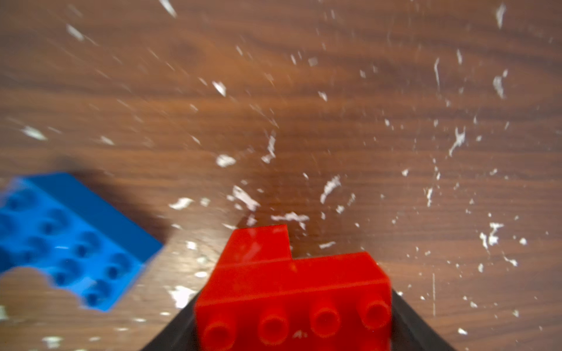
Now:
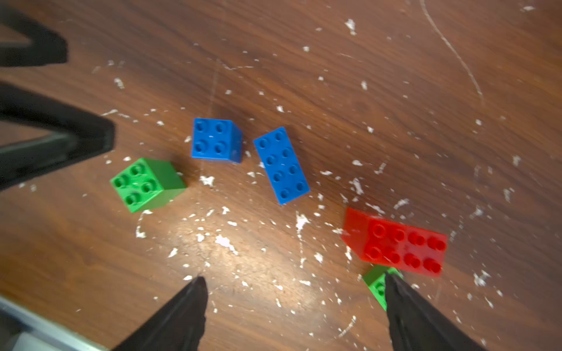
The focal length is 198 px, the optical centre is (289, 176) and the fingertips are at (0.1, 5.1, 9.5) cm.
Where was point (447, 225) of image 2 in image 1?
[415, 185]
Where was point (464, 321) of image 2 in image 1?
[482, 301]
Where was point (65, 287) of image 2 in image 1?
out of view
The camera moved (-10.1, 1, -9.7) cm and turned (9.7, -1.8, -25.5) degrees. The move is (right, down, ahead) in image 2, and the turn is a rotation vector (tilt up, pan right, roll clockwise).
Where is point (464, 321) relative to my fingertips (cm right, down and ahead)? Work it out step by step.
Match in image 1: (482, 301)
Lens distortion: small
With the camera's turn undone = (482, 301) rotated by (-9.7, 1.8, 25.5) degrees = (434, 452)
Shift in y = 452 − 321 = 131 px
Pixels from centre = 452 − 176 = 276 px
Depth = (focal length × move down − pixels from centre × move ahead) / shift = (198 × 1 − 276 × (-9.7)) / 131 = (198 − (-2677.2)) / 131 = 2875.2 / 131 = 21.9 cm
Right of the camera ≈ 19.5 cm
Down from the camera ≈ 15.0 cm
From the fingertips = (right, down, depth) − fingertips = (19.5, 15.0, 21.9) − (0.1, 5.1, 9.5) = (19.4, 9.9, 12.4) cm
Between the fingers? no
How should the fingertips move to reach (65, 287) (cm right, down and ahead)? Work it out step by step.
Match in image 1: out of view, so can't triangulate
Estimated depth ≈ 20.0 cm
Right of the camera ≈ -22.8 cm
Down from the camera ≈ 10.4 cm
From the fingertips = (right, down, depth) − fingertips = (-22.8, 10.4, 20.0) − (0.1, 5.1, 9.5) = (-22.9, 5.3, 10.5) cm
Between the fingers? no
